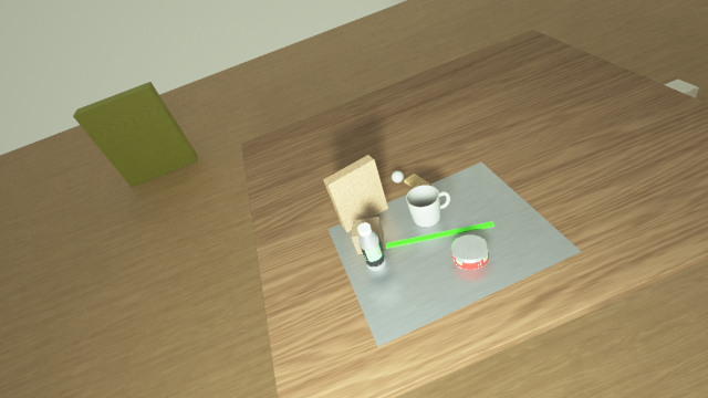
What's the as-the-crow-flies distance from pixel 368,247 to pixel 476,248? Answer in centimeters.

24.8 centimetres.

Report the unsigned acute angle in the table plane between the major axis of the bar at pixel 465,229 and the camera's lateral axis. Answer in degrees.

2 deg.

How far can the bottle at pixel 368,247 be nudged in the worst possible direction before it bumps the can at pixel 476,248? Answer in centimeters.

16.3 centimetres.

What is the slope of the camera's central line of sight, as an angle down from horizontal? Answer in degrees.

40 deg.

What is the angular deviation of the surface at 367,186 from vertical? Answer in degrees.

0 deg.

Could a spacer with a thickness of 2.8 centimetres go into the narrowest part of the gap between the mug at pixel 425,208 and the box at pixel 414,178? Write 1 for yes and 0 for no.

1

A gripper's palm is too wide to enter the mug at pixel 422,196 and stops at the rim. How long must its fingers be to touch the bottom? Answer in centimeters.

7.4 centimetres.

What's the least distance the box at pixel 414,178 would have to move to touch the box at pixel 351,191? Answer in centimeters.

9.8 centimetres.

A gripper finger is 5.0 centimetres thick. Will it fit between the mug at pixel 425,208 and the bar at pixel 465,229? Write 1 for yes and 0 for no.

0

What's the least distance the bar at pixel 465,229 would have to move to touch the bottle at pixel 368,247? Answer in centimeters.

2.8 centimetres.

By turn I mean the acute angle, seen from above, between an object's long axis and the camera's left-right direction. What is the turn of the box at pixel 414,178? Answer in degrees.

56 deg.

